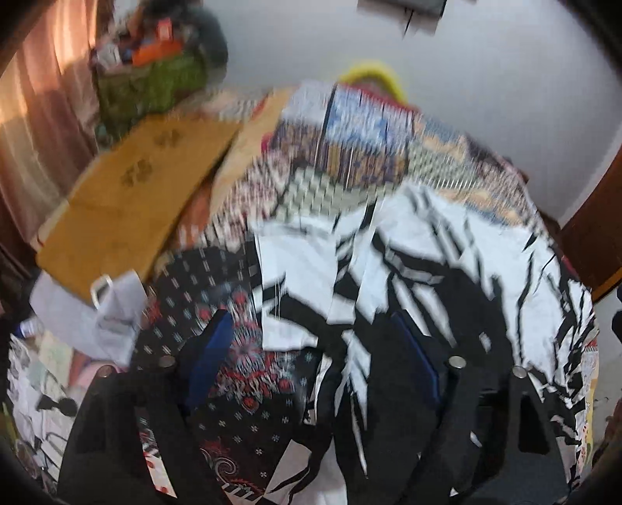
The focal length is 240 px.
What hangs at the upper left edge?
A pinkish curtain hangs there.
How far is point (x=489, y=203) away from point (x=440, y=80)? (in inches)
About 43.6 in.
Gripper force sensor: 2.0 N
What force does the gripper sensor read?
The gripper force sensor reads 2.0 N.
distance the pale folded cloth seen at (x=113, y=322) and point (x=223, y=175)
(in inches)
Best guess: 11.3 in.
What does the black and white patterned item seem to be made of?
Woven fabric
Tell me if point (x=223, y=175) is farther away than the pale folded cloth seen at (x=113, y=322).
Yes.
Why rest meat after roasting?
Resting lets the meat hold on to more of its juices when it is cut.
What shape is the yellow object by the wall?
A curved arch
